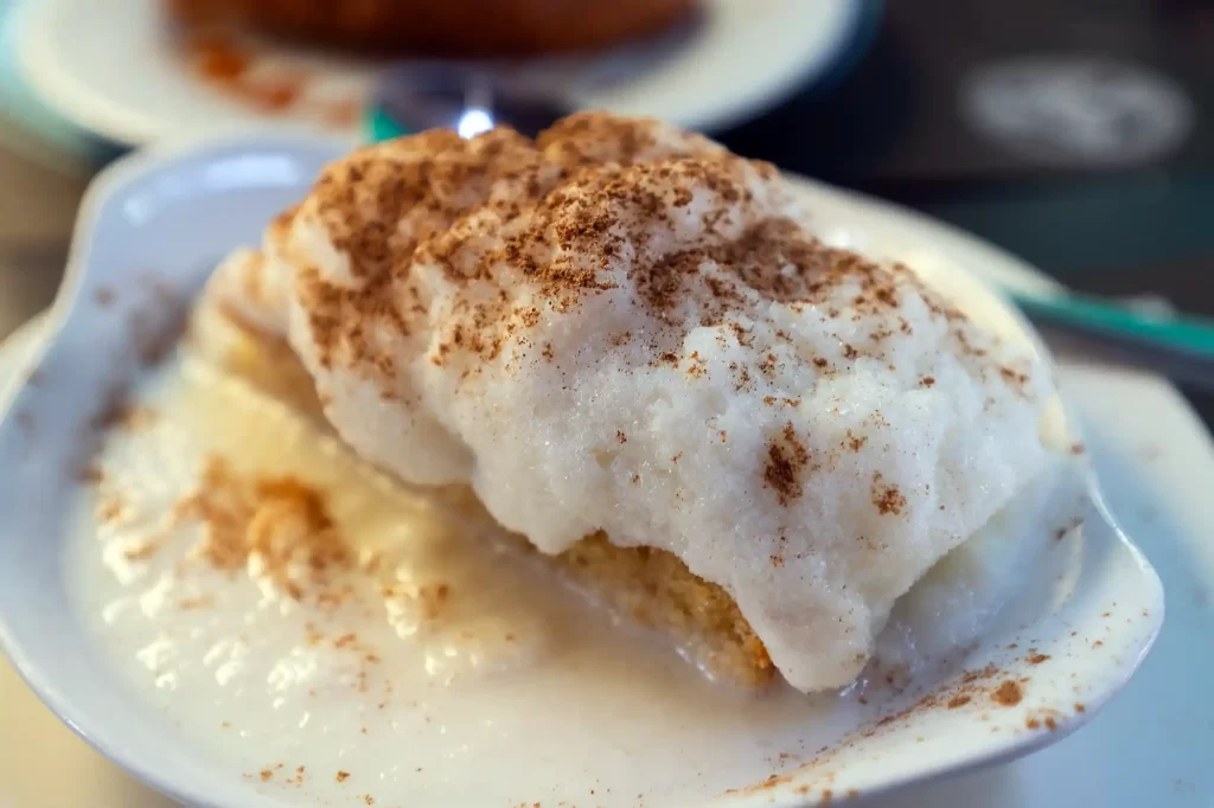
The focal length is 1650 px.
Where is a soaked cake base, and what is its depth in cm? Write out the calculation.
Location: (583, 563)
Opposite edges: (195, 320), (772, 669)
Span in the image = sqrt((772 - 195)^2 + (669 - 320)^2) = 674 px
True span ≈ 7.5 cm
Distance = focal length * true span / span in the image = 1650 * 7.5 / 674 = 18.4 cm
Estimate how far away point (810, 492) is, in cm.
16.2
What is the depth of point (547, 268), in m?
0.174
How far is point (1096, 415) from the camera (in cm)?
21.0
